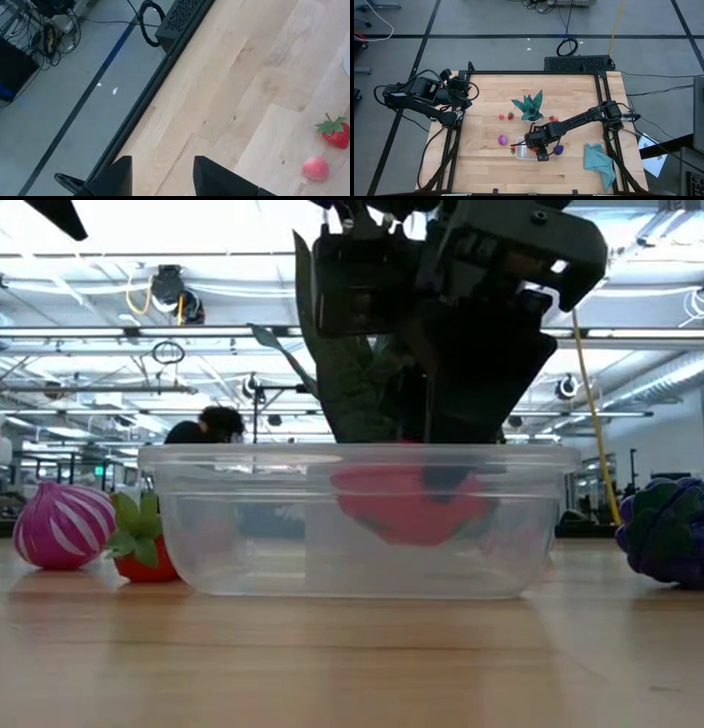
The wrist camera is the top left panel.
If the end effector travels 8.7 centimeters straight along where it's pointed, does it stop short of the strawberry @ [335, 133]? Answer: yes
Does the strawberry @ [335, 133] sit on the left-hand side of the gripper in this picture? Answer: no
